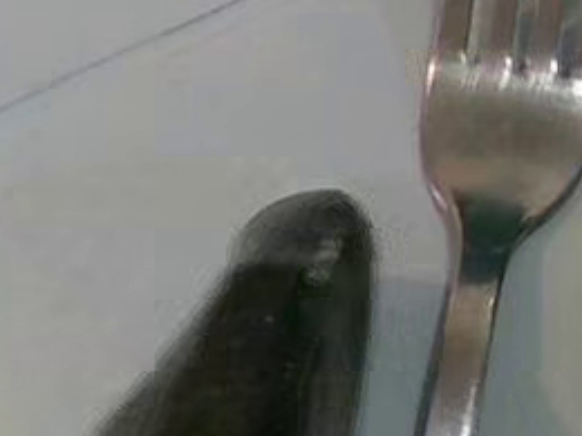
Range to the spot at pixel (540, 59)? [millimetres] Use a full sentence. The z-distance from the camera to the spot at pixel (540, 59) is 122 millimetres.
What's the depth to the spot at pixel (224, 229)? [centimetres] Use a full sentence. From the lens, the spot at pixel (224, 229) is about 11.8 centimetres away.
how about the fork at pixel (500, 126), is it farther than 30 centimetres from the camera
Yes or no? no
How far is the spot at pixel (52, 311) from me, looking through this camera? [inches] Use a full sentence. The range from the camera to the spot at pixel (52, 311) is 4.6 inches.
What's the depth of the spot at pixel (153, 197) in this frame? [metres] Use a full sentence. The camera sees the spot at pixel (153, 197) at a depth of 0.123 metres.
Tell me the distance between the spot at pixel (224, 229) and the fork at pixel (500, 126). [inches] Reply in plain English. Straight-line distance, the spot at pixel (224, 229) to the fork at pixel (500, 126): 1.5 inches.
